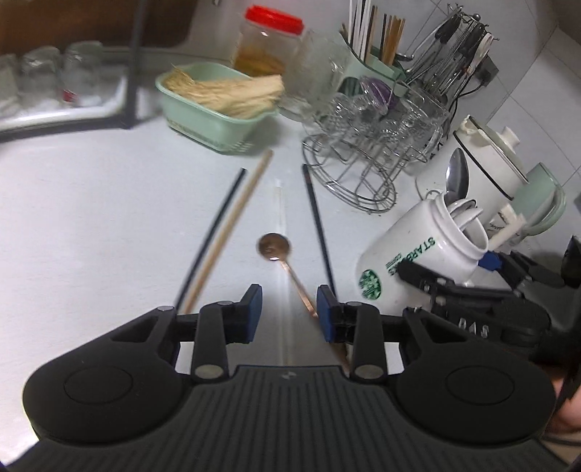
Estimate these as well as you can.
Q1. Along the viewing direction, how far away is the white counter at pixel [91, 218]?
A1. approx. 7.3 inches

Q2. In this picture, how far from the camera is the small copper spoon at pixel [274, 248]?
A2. approx. 9.9 inches

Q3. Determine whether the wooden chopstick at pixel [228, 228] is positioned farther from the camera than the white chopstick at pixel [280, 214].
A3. no

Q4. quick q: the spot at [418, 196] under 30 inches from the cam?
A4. yes

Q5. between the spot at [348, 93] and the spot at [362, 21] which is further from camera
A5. the spot at [348, 93]

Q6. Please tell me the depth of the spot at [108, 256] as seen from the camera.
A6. approx. 7.0 inches

